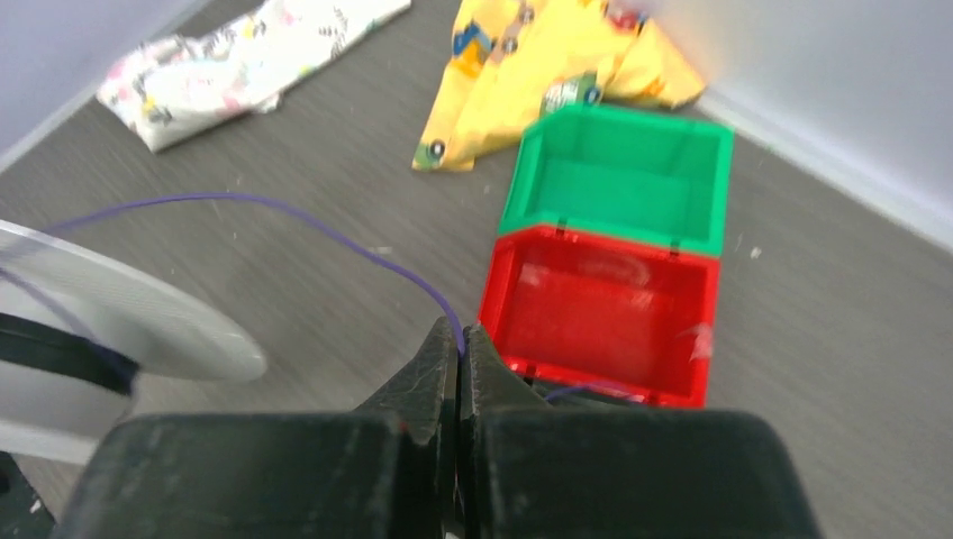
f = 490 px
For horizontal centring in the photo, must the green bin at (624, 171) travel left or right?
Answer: left
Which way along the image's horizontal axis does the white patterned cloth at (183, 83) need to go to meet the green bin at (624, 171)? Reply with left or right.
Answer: right
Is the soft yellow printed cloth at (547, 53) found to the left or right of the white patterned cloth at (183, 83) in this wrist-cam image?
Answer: right
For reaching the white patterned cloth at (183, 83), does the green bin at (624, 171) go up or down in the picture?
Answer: up
